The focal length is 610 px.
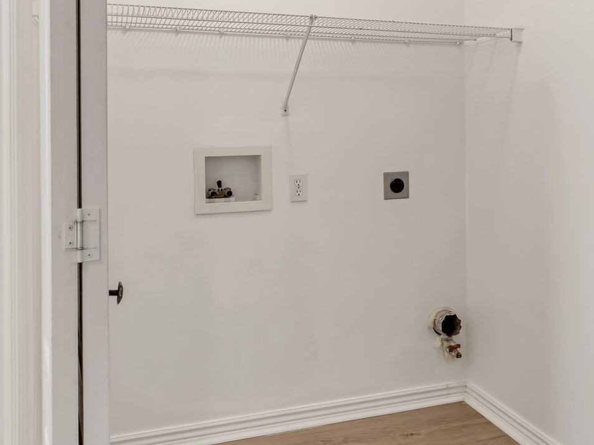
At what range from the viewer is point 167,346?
8.17 feet

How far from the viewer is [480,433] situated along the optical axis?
2.56 meters

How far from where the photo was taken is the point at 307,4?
2.49 m

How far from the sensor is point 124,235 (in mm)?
2393

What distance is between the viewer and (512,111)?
240cm

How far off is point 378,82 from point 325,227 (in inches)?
26.5

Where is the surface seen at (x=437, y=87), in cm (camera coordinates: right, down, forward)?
(64, -62, 268)

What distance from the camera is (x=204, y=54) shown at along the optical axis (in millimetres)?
2383

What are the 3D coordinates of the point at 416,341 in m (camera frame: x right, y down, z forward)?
(0.55, 0.52, 2.79)

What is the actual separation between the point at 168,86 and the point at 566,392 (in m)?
1.87

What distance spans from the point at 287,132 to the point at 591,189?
1.19m

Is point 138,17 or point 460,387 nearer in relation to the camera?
point 138,17

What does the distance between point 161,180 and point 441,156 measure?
4.06 ft

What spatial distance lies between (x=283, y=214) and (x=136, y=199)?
1.93 feet

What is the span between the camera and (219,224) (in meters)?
2.50

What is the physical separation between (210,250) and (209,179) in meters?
0.29

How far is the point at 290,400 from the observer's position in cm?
266

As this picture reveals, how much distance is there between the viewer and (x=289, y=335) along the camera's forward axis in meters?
2.63

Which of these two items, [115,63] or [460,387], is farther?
[460,387]

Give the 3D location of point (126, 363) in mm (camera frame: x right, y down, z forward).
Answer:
(-635, 520, 2455)
